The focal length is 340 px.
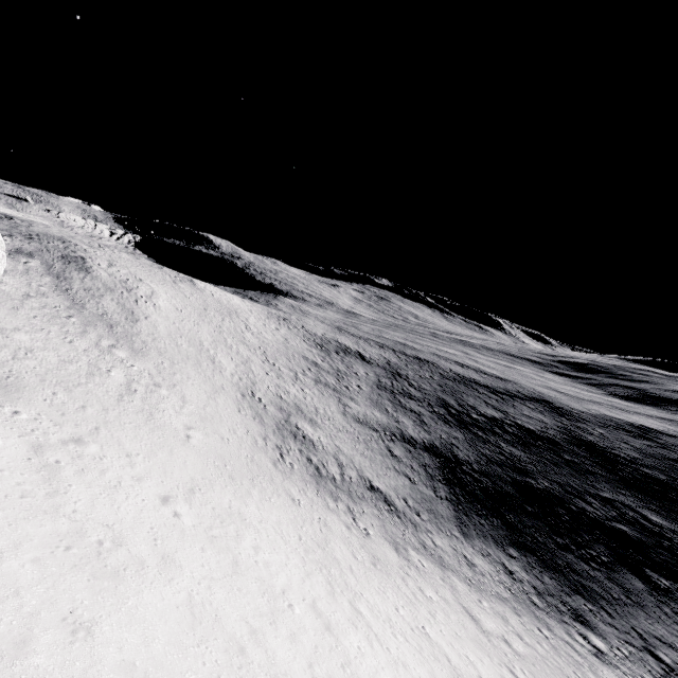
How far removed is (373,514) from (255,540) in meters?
14.3

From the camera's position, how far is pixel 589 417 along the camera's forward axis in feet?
228

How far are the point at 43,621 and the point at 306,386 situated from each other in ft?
125

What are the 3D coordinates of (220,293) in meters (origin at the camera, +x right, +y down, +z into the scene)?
(-21.41, -8.16, 61.44)

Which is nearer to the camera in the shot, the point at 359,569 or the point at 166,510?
the point at 166,510

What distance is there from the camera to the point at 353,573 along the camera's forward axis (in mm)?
19828

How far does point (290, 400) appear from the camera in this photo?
129 feet

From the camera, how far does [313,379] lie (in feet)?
160

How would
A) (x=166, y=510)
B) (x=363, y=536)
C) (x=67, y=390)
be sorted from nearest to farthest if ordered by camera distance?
(x=166, y=510)
(x=67, y=390)
(x=363, y=536)

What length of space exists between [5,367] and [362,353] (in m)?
60.9

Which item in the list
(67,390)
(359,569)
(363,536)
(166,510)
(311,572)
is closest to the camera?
(166,510)

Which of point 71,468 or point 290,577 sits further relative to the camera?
point 290,577

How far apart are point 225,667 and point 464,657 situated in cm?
1423

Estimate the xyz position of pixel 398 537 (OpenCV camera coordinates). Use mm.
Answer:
(4861, 16132, 27531)

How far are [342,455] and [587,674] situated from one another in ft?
72.2

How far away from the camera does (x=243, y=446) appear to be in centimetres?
2711

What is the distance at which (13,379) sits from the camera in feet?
56.0

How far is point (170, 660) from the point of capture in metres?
8.38

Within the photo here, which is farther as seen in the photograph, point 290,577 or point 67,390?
point 67,390

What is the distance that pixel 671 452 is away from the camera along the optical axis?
57344mm

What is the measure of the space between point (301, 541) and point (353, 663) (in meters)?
8.22

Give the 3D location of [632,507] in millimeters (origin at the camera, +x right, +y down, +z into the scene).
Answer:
(35121, 20187, 40500)

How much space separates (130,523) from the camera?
12.7 meters
